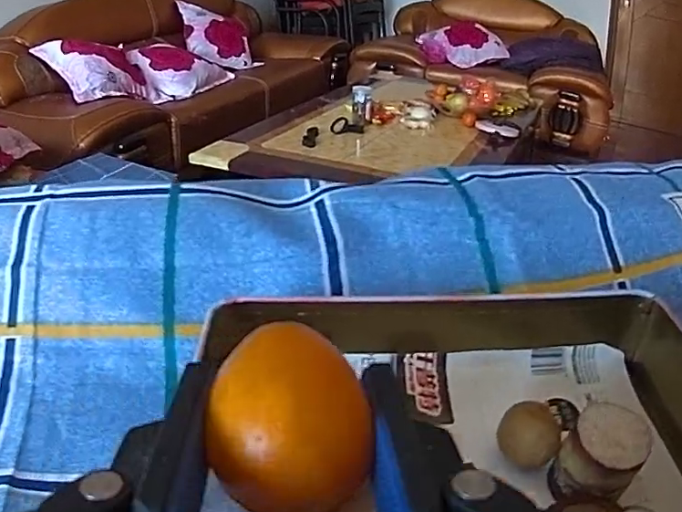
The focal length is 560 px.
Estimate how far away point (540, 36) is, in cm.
300.2
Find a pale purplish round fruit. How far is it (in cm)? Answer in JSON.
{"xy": [528, 436], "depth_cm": 18.2}
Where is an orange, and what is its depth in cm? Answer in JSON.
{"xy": [290, 420], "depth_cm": 9.5}
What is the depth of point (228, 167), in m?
1.42
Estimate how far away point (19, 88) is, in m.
1.99
